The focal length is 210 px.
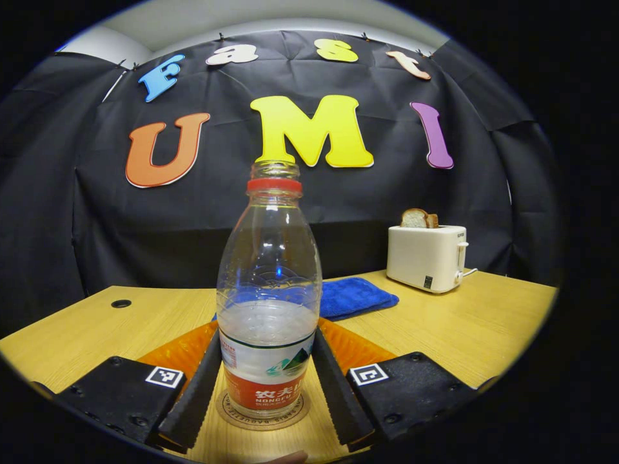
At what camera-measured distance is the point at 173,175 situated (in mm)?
439

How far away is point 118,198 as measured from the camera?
1.267ft

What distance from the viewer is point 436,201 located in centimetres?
58.7

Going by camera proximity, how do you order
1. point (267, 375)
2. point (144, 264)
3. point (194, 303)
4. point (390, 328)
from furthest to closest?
point (144, 264) > point (194, 303) > point (390, 328) > point (267, 375)

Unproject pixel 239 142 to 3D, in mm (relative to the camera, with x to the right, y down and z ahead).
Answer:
(-180, -281, 487)

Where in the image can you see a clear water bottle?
(269, 290)

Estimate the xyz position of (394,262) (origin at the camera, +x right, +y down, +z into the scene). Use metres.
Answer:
(0.230, 0.089, 0.506)

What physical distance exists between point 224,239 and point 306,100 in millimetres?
534

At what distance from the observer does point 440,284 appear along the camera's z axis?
368mm

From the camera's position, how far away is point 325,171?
526mm

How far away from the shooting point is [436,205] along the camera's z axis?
588mm

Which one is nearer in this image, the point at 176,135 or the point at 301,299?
the point at 301,299

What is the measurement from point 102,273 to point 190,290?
0.35 meters

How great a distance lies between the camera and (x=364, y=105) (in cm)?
54.4

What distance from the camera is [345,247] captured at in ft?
1.81

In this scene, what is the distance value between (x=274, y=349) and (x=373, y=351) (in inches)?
2.18

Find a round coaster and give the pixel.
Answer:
[242,421]

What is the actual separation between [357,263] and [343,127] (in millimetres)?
453

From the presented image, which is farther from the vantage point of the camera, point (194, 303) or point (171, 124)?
point (171, 124)
